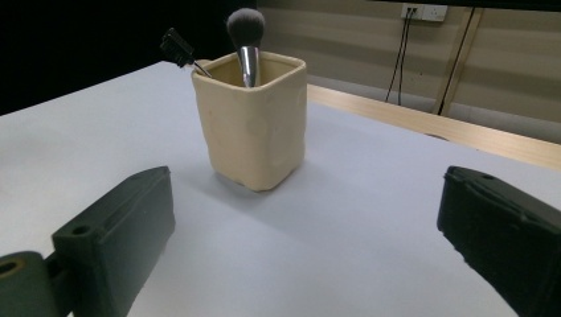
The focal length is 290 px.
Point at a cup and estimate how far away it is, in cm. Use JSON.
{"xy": [256, 122], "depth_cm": 22.5}
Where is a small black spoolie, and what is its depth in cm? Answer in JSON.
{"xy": [179, 49], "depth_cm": 22.5}
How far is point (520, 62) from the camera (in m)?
1.120
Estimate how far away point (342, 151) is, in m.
0.328
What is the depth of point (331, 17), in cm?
141.2
